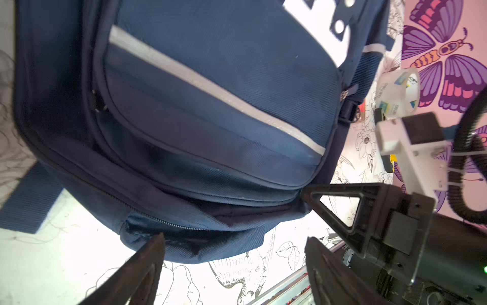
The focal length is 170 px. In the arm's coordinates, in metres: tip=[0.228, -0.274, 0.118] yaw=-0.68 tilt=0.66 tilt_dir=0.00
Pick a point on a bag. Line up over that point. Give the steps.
Bag: at (186, 107)
Where the gripper would land: (202, 215)
Gap right in the picture ≈ -0.010 m
Gap up in the picture ≈ 0.078 m
Picture right, in the arm's axes = (cos(yaw), sin(yaw)) = (cos(-0.68), sin(-0.68)) = (0.778, -0.629)
Picture up, in the arm's axes = (-sin(yaw), cos(yaw)) = (0.629, 0.778)
Move = gap right · picture right + gap up · picture up = -0.010 · (0.778, -0.629) + 0.078 · (0.629, 0.778) = (0.041, 0.067) m
New position = tip + move = (0.228, -0.274) + (0.041, 0.067) = (0.269, -0.207) m
Distance to move = √(0.041² + 0.067²) = 0.079 m
Lined up before moving (within 0.02 m)? 0.079 ≥ 0.02, so no
